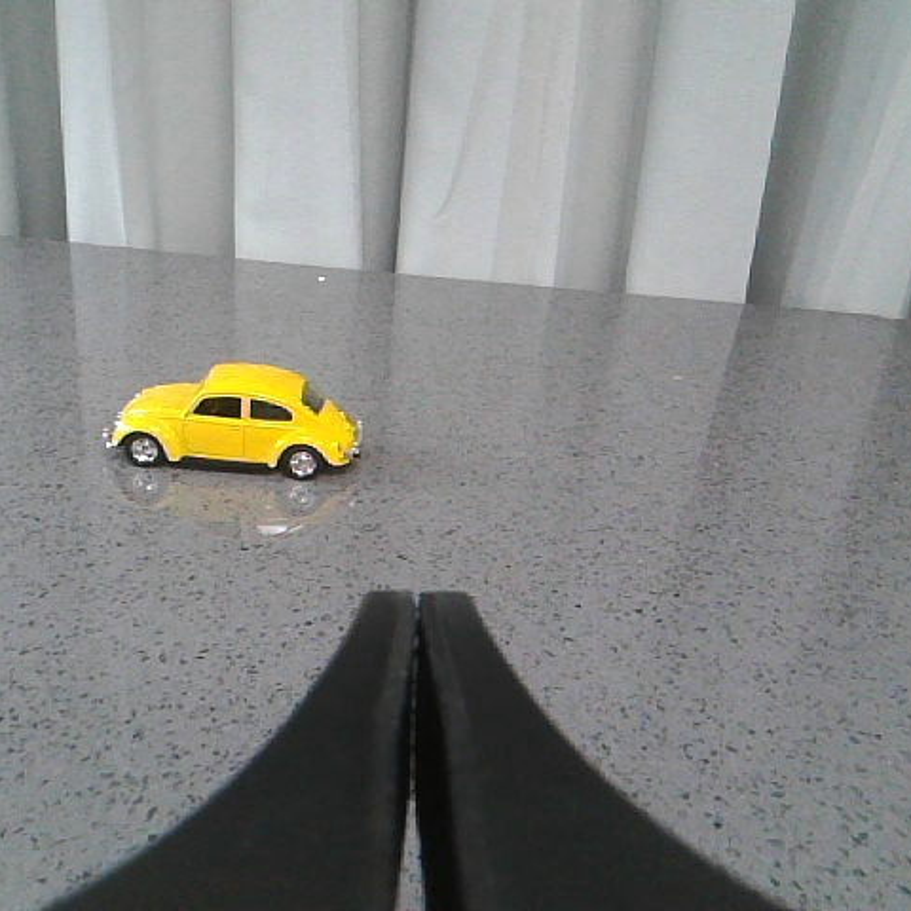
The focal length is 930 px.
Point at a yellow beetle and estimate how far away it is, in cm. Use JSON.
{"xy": [255, 412], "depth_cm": 40.3}
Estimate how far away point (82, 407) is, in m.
0.464
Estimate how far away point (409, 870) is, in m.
0.229
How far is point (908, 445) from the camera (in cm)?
50.7
